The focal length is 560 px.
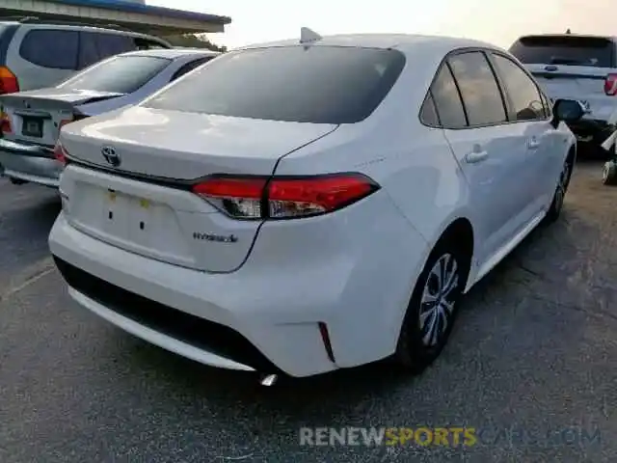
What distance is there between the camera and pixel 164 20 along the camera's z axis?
25031 mm

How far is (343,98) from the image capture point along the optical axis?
96.4 inches

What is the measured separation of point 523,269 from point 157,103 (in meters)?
2.74

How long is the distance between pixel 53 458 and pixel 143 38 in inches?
289

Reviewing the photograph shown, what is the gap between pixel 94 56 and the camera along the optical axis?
24.5 feet

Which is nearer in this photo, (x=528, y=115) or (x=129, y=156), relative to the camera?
(x=129, y=156)

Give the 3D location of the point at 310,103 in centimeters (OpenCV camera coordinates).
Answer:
(1, -56, 247)

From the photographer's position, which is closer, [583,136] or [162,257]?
[162,257]

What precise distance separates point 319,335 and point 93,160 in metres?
1.18

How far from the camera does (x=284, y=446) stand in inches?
88.1

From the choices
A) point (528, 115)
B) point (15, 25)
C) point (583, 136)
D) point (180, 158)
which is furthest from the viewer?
point (583, 136)

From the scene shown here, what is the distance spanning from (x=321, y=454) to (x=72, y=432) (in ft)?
3.32

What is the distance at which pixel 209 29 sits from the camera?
28.5m

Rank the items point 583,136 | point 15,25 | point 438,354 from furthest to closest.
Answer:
point 583,136, point 15,25, point 438,354

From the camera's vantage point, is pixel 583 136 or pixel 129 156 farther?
pixel 583 136

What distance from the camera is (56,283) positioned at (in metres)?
3.70

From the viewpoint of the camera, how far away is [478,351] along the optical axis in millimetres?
2943

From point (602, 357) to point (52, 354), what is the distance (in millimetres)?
2806

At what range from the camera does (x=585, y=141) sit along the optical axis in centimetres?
797

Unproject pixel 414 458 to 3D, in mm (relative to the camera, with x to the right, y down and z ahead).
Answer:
(409, 880, 2186)

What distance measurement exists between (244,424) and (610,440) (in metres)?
1.49

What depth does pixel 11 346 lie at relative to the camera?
292 centimetres

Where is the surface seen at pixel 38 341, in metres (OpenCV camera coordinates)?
(-1.43, 0.58, 2.97)
